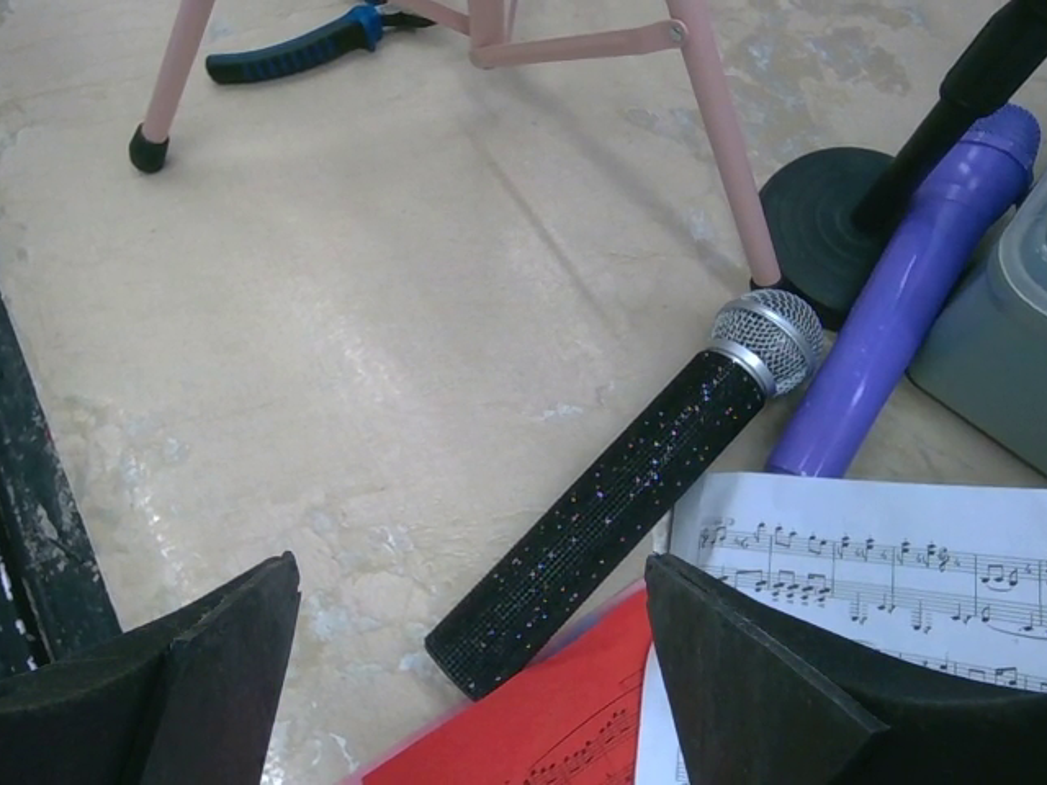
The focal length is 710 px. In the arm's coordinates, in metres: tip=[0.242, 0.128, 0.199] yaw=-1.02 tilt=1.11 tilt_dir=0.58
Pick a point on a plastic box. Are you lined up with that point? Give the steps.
Plastic box: at (1039, 360)
Where the gripper would land if it went straight down: (488, 629)
Gap right in the picture ≈ 0.215 m
Gap up in the picture ≈ 0.093 m
Picture right, in the arm's axes = (cos(yaw), sin(yaw)) = (cos(-1.02), sin(-1.02)) = (0.523, -0.852)
Picture up, in the arm's axes = (-sin(yaw), cos(yaw)) = (0.852, 0.523)
Move = gap right · picture right + gap up · picture up = 0.215 · (0.523, -0.852) + 0.093 · (0.852, 0.523) = (0.192, -0.135) m
Goal = tip + move = (0.242, 0.128) + (0.192, -0.135) = (0.434, -0.007) m
Length of the move = √(0.192² + (-0.135)²) = 0.235 m
Lined up (within 0.02 m)? 0.235 ≥ 0.02, so no
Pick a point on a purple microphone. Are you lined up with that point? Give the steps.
Purple microphone: at (977, 180)
Where the gripper would land if it went straight down: (488, 629)
Gap right in the picture ≈ 0.230 m
Gap up in the picture ≈ 0.195 m
Picture right, in the arm's axes = (cos(yaw), sin(yaw)) = (cos(-1.02), sin(-1.02)) = (0.523, -0.852)
Picture up, in the arm's axes = (-sin(yaw), cos(yaw)) = (0.852, 0.523)
Move = gap right · picture right + gap up · picture up = 0.230 · (0.523, -0.852) + 0.195 · (0.852, 0.523) = (0.286, -0.094) m
Goal = tip + move = (0.242, 0.128) + (0.286, -0.094) = (0.528, 0.034) m
Length of the move = √(0.286² + (-0.094)²) = 0.301 m
Lined up (within 0.02 m)? 0.301 ≥ 0.02, so no
